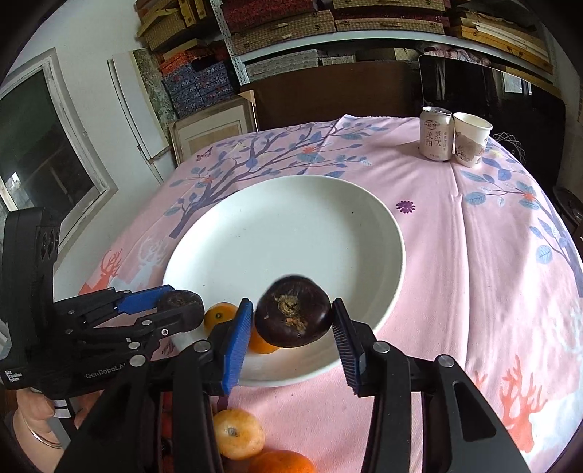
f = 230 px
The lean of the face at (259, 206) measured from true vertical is 57°.
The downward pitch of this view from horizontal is 43°.
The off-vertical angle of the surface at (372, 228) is 51°.
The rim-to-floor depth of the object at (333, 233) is 0.031 m.
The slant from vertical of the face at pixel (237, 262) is 89°.
